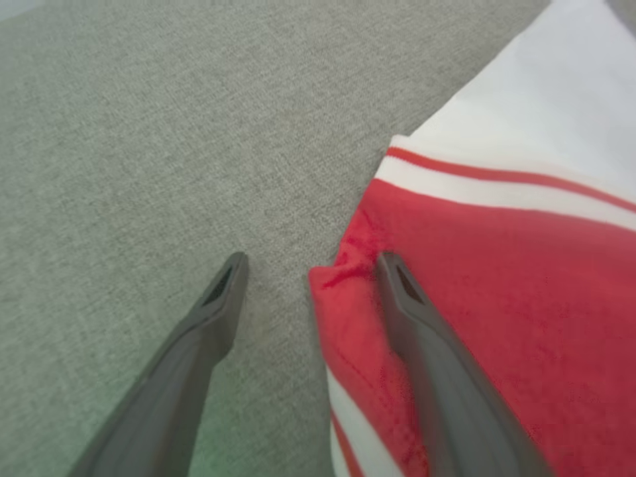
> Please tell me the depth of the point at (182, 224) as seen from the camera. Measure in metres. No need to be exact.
0.10 m
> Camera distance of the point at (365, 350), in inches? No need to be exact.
4 in
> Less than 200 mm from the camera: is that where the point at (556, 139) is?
yes
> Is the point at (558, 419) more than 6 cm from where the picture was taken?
yes
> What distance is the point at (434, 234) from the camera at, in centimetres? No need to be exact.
11 cm
